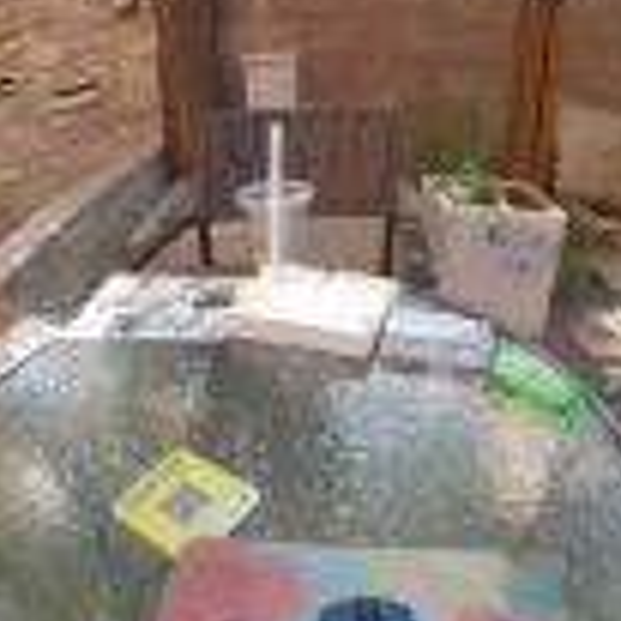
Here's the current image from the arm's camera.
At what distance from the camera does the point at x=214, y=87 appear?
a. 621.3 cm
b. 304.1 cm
b
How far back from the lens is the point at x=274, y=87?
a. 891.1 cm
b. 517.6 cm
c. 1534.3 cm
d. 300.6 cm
d
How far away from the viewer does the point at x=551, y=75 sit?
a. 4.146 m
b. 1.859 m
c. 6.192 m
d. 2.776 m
b
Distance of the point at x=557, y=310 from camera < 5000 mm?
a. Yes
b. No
a
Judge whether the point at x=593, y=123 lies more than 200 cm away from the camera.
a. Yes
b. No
a
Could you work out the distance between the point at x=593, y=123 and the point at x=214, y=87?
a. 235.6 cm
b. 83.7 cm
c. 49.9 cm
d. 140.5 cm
a
